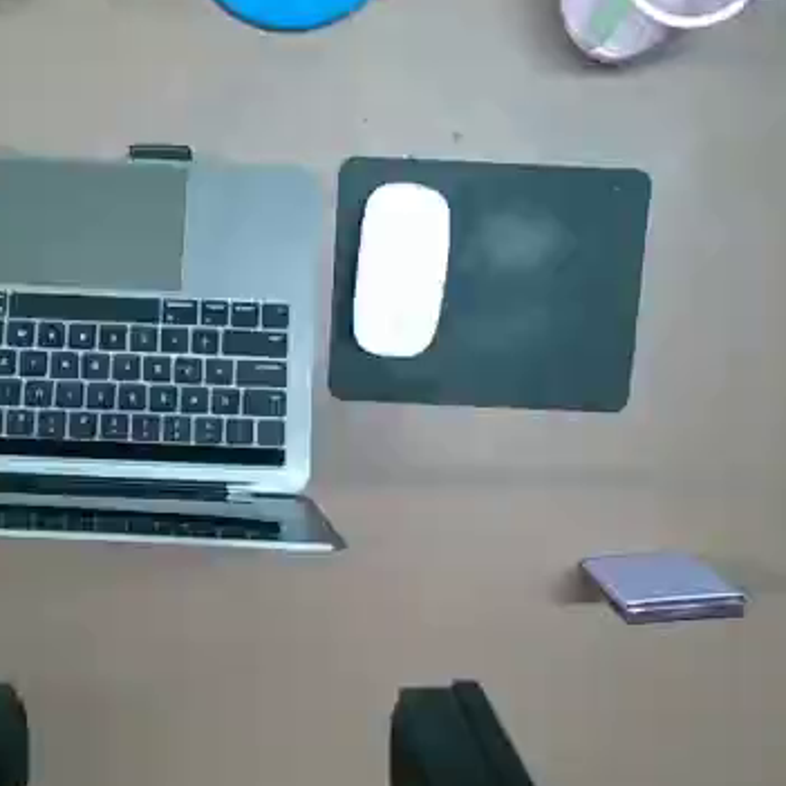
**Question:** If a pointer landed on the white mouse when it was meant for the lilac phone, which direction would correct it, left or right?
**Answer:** right

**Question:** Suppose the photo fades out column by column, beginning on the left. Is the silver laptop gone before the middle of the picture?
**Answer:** yes

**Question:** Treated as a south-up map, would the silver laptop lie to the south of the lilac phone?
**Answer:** yes

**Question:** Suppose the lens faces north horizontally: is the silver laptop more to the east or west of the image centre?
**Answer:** west

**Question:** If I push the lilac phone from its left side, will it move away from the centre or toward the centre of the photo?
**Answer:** away from the centre

